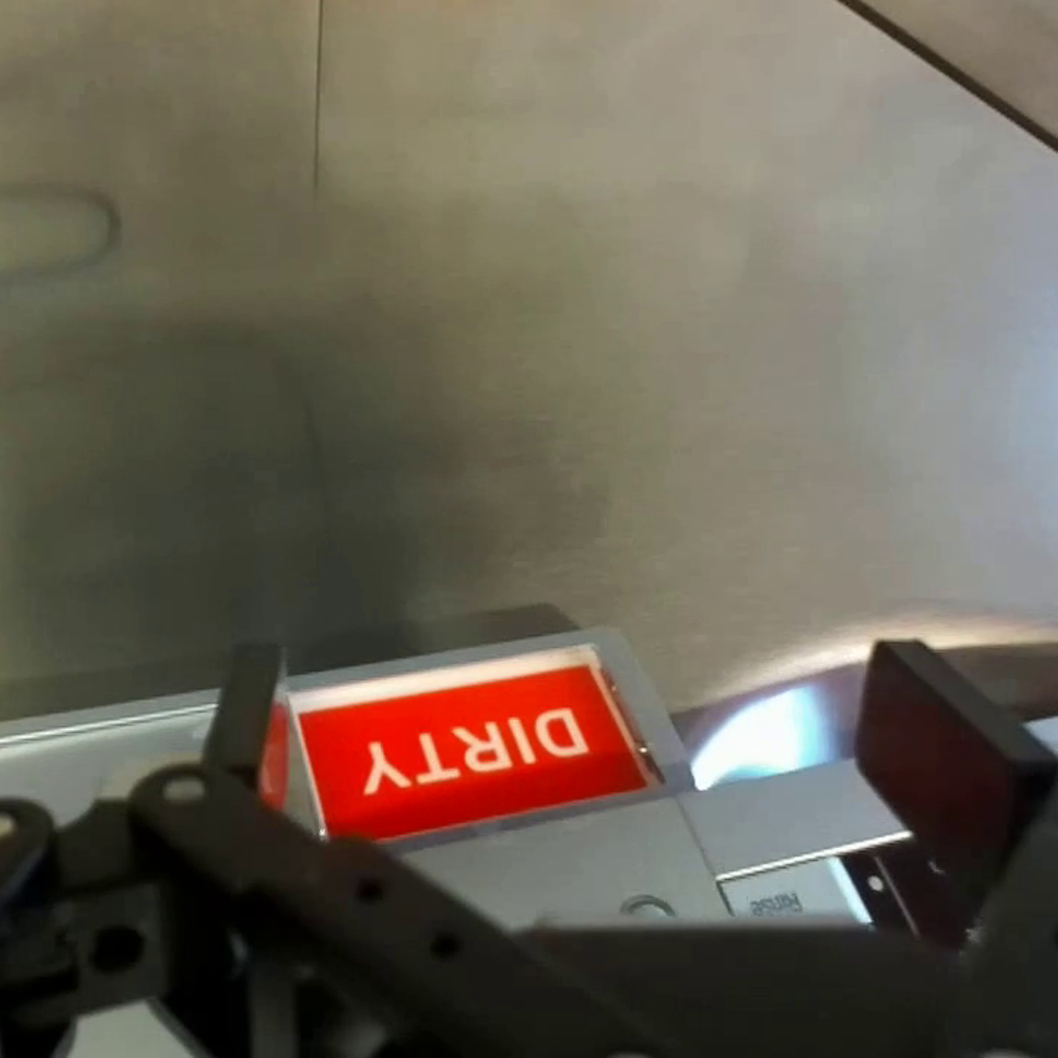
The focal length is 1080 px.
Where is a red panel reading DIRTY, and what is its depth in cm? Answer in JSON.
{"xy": [466, 754], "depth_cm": 24.8}
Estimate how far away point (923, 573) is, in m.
0.308
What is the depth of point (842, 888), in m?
0.226
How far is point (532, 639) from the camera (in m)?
0.270
